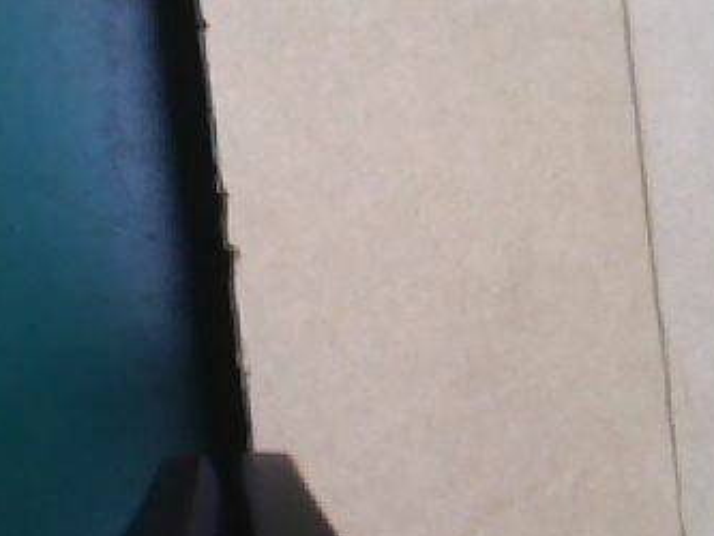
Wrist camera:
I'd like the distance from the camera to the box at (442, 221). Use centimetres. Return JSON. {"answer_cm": 22.0}
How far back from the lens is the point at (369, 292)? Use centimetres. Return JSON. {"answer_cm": 21.6}
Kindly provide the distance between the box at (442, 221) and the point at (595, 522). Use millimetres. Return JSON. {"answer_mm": 69}
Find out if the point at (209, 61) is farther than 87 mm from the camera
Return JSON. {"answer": true}
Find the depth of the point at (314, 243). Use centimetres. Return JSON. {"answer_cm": 21.3}
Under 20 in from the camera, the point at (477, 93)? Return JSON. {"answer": true}
